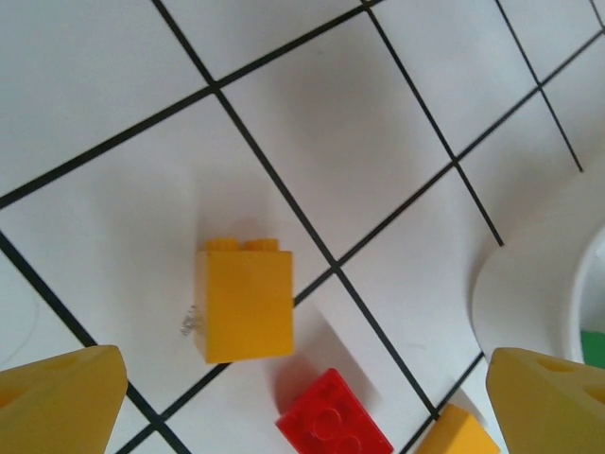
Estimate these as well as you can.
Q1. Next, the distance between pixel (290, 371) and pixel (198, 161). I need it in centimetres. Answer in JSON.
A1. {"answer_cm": 10.2}

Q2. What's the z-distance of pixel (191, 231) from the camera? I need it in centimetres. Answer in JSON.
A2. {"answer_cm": 15.7}

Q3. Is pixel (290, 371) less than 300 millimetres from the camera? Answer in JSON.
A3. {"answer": true}

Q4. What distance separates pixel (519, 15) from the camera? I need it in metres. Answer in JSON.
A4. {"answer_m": 0.250}

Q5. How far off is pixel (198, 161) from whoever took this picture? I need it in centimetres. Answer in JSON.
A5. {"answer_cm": 16.0}

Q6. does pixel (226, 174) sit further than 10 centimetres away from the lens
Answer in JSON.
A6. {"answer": true}

